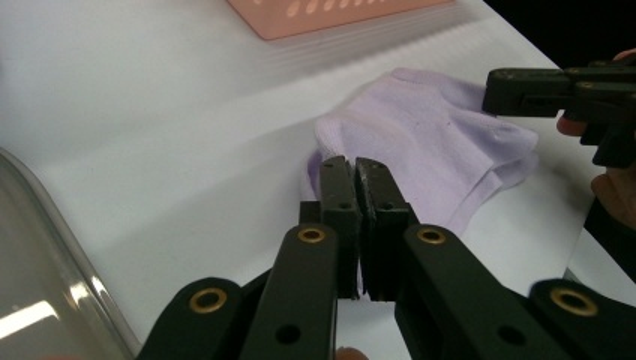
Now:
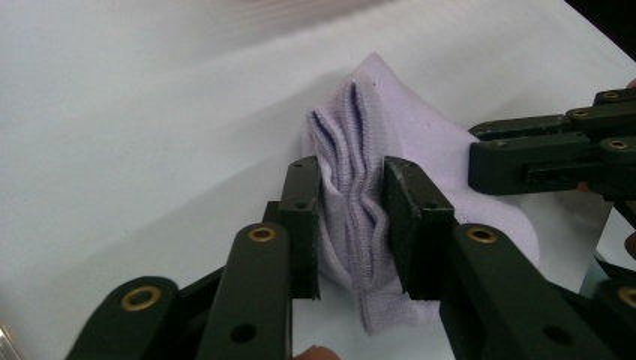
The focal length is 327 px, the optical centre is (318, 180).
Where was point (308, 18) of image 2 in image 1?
[327, 62]
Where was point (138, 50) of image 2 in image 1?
[196, 85]
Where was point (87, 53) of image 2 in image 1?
[158, 87]
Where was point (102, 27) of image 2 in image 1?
[168, 66]
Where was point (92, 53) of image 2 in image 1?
[161, 87]
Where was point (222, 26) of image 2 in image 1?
[260, 67]
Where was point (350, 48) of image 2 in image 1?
[361, 88]
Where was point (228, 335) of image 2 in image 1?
on the gripper
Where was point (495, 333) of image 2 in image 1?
on the gripper
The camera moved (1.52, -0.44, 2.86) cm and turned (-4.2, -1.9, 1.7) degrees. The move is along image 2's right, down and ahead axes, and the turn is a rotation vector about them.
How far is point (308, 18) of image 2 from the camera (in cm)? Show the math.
Same point in image 1: (327, 62)
Lens distortion: small
Without the rotation = (327, 62) rotated by (4.2, 1.9, -1.7) degrees = (334, 34)
Parallax in x = 334 - 308 = 26 px
Pixels from centre = 334 - 318 = 16 px
Depth = (focal length * move right - pixels from centre * move ahead) / parallax = (327 * 1.52 - 16 * 2.86) / 26 = (497.04 - 45.76) / 26 = 451.28 / 26 = 17.4 cm
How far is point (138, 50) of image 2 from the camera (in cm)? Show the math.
Same point in image 1: (196, 85)
Lens distortion: small
Without the rotation = (196, 85) rotated by (4.2, 1.9, -1.7) degrees = (202, 63)
Parallax in x = 202 - 138 = 64 px
Pixels from centre = 202 - 318 = -116 px
Depth = (focal length * move right - pixels from centre * move ahead) / parallax = (327 * 1.52 - (-116) * 2.86) / 64 = (497.04 - (-331.76)) / 64 = 828.8 / 64 = 12.9 cm
